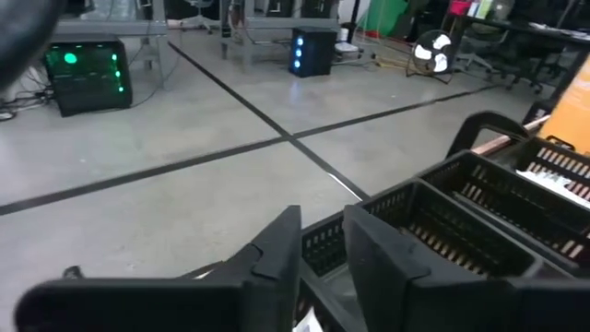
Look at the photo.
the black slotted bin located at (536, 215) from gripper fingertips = 0.306 m
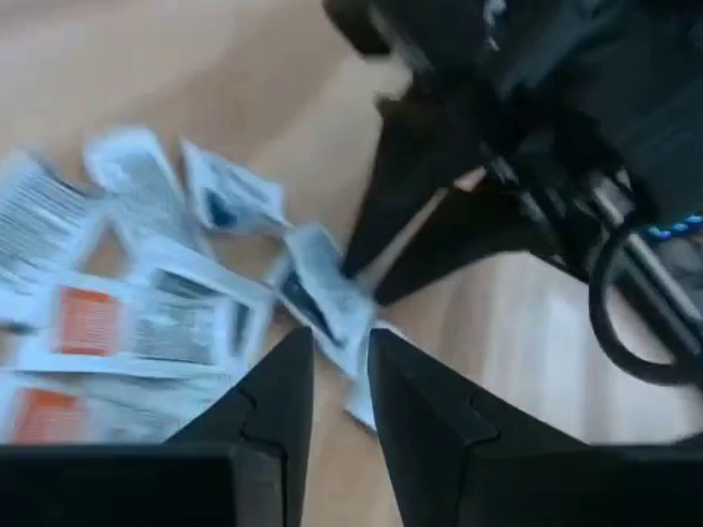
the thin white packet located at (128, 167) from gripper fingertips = 0.108 m
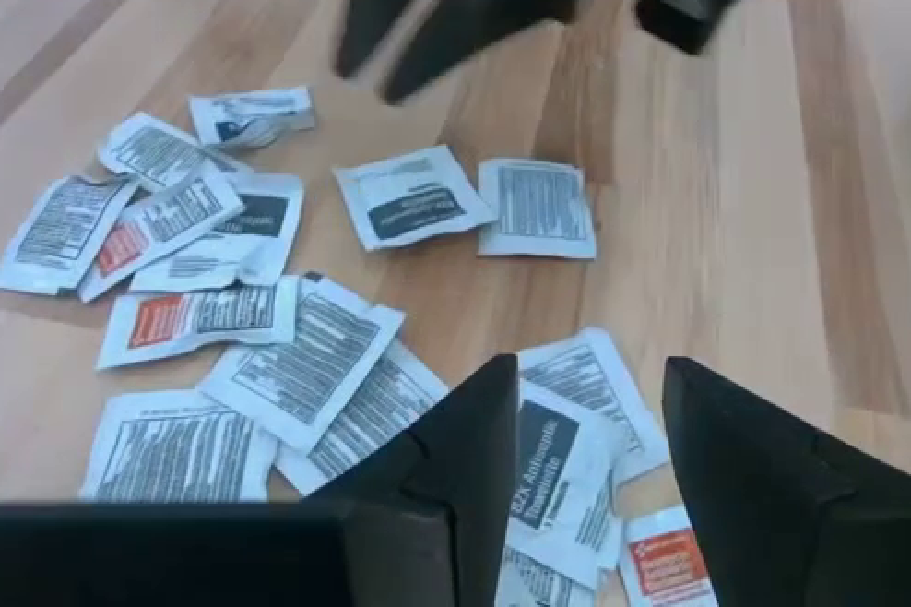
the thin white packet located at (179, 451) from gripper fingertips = 0.140 m
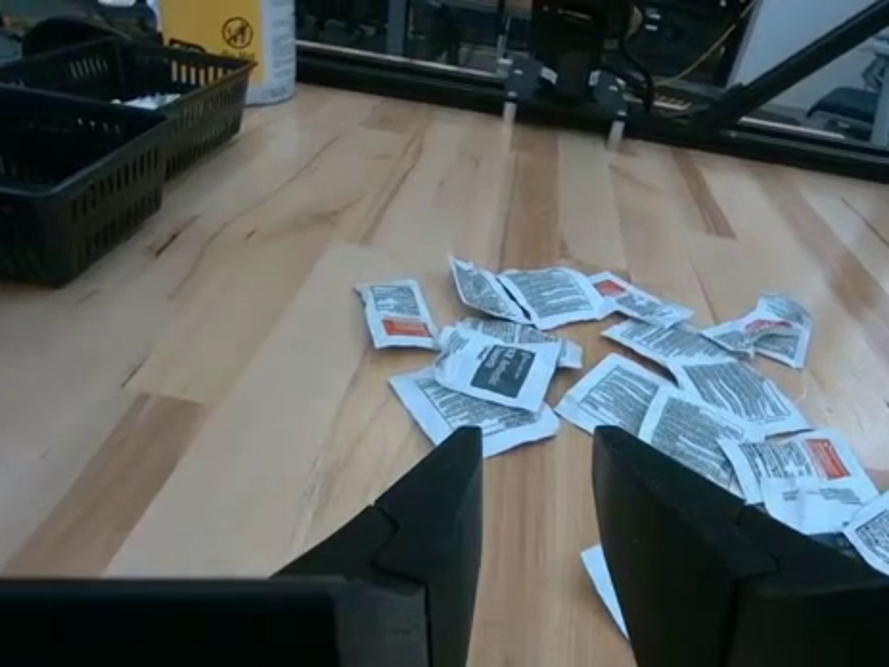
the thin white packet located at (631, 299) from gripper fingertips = 0.250 m
